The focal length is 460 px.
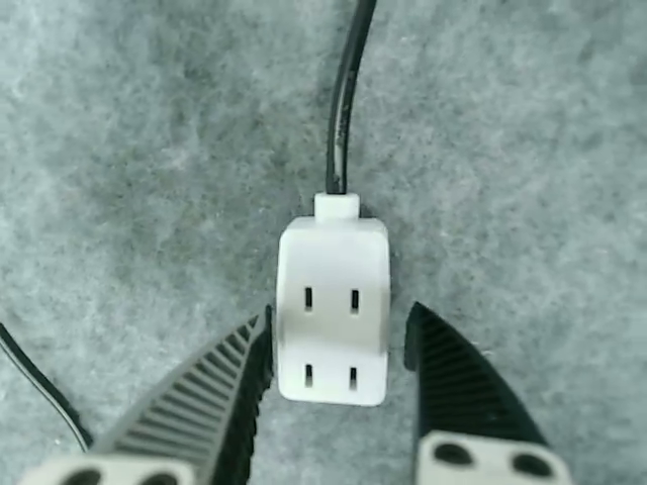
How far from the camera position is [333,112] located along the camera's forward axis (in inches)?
4.51

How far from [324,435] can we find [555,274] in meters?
0.090

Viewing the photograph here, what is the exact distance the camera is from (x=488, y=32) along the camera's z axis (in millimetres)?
110

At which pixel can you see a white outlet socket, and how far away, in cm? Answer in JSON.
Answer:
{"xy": [334, 293], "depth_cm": 11.6}

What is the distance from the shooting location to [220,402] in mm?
89

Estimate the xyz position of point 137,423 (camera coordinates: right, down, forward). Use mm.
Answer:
(-32, 34, 84)

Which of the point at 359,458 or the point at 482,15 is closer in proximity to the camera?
the point at 482,15

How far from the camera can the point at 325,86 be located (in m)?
0.117

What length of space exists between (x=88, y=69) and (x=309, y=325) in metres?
0.087

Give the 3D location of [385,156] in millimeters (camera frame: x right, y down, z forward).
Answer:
(19, -22, 122)

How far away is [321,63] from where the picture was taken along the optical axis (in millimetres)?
115

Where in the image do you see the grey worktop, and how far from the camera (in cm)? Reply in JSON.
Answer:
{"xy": [121, 121], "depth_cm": 12.4}

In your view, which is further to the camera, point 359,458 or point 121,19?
point 359,458

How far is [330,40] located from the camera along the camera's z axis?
0.113 m

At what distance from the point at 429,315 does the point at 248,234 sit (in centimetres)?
5.5

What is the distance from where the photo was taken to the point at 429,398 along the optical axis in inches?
3.43

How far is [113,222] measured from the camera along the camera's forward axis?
0.135m

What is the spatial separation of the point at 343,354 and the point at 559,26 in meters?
0.094
